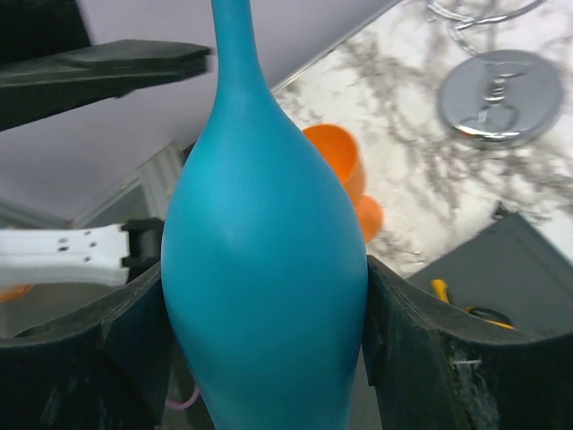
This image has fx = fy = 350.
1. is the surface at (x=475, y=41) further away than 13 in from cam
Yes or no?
yes
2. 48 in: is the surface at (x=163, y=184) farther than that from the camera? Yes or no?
no
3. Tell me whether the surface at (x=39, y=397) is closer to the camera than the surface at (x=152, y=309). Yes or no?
yes
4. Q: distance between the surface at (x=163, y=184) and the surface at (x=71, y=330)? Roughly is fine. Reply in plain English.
My estimate is 24 in.
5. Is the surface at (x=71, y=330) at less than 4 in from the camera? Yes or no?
yes
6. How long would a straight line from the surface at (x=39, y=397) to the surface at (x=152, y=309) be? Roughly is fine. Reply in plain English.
It's about 2 in.
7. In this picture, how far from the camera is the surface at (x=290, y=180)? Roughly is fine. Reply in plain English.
Roughly 3 in.
